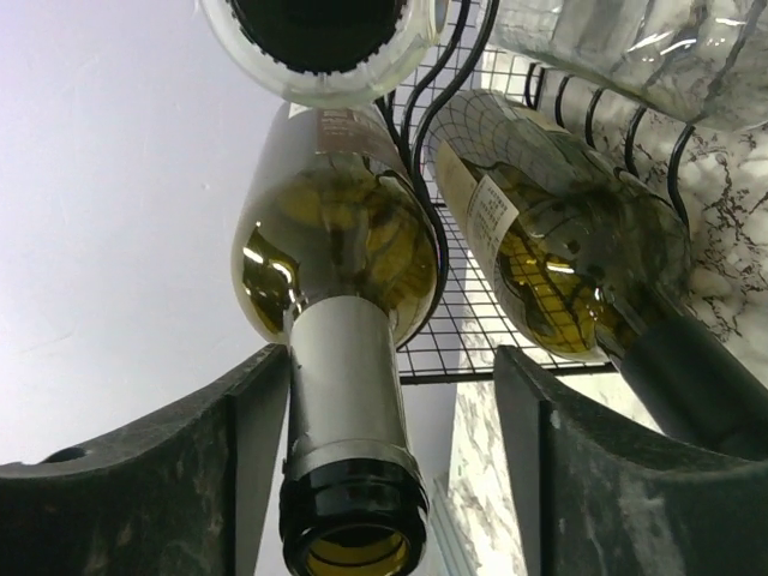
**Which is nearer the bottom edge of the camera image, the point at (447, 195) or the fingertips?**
The fingertips

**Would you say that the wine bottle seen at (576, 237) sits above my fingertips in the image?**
Yes

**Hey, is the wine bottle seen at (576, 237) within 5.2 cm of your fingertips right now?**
No

